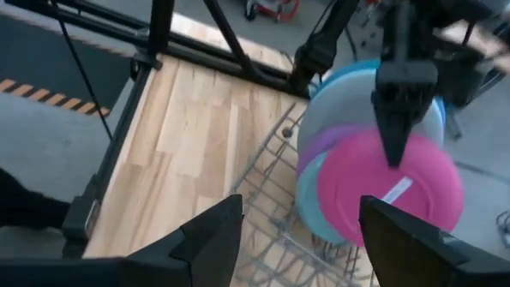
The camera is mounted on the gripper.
**Is the separation between the pink plate located at x=420, y=188 and the tool tip below 22 centimetres? Answer yes or no.**
No.

